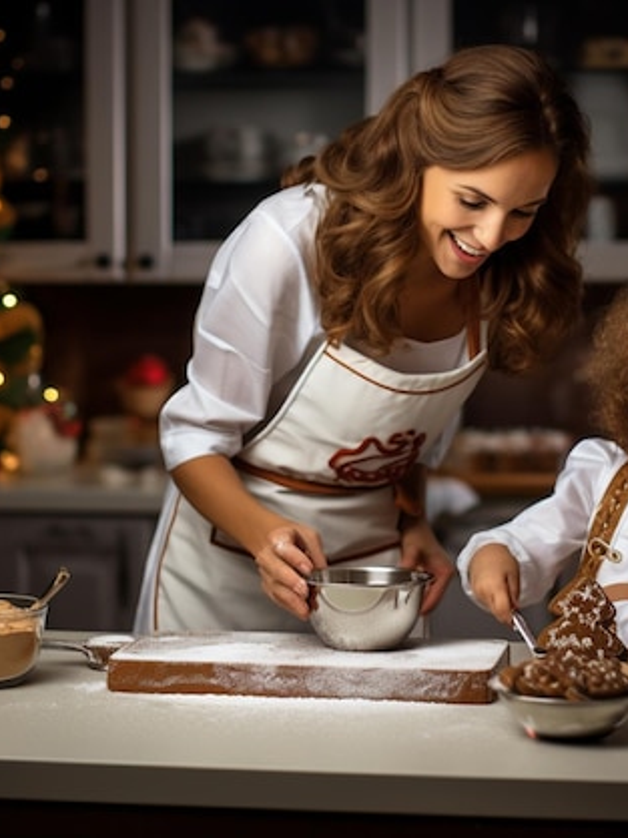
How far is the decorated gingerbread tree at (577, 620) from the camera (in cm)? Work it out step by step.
Endpoints: (539, 645), (626, 646)
True size ≈ 8.3 cm
Size in the image = √((626 − 539)² + (646 − 645)²) = 87 px
Focal length ≈ 1580 px
Depth = focal length × true size / size in the image = 1580 × 8.3 / 87 = 150.7 cm
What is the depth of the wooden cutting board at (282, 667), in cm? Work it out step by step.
Endpoints: (108, 659), (496, 672)
True size ≈ 37.0 cm
Size in the image = √((496 − 108)² + (672 − 659)²) = 388 px
Depth = focal length × true size / size in the image = 1580 × 37.0 / 388 = 150.7 cm
